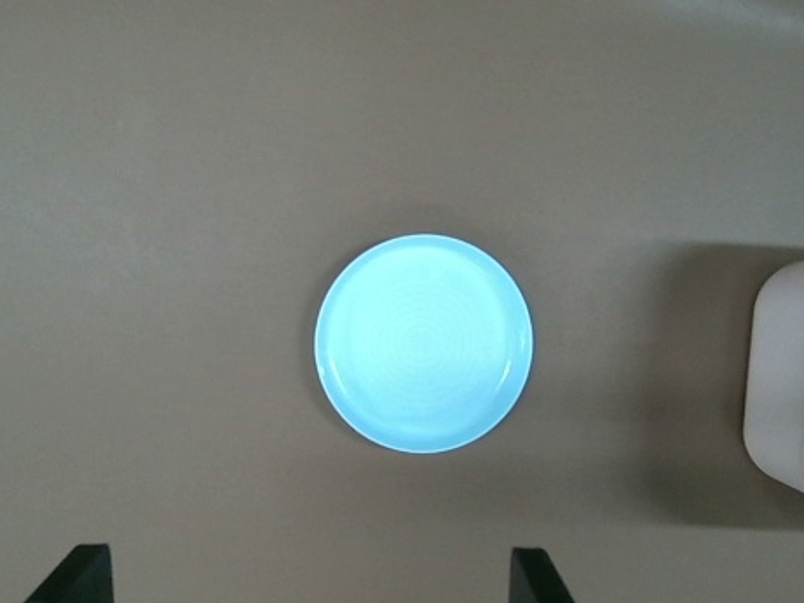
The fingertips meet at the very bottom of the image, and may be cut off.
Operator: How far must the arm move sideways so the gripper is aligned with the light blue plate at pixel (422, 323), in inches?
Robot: 2.8 inches to the right.
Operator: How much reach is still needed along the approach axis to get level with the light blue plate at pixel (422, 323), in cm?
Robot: 42.5 centimetres.
